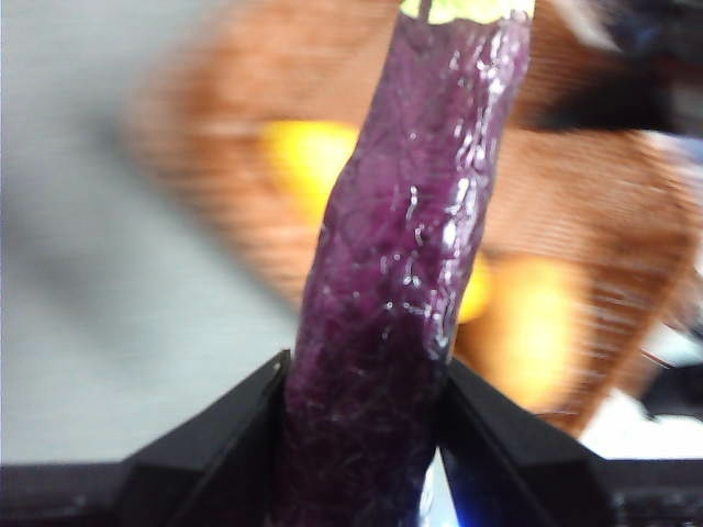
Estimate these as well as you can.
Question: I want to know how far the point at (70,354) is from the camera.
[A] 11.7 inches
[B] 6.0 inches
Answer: [A]

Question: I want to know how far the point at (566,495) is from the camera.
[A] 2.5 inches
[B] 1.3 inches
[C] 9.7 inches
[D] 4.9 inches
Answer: [A]

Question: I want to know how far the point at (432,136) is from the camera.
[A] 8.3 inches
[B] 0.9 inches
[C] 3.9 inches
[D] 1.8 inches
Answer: [C]

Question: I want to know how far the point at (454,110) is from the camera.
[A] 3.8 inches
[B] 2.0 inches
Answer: [A]

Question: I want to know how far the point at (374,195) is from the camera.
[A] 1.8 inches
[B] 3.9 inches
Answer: [B]

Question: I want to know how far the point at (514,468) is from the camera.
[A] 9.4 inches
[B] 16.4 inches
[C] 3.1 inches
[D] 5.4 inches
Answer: [C]

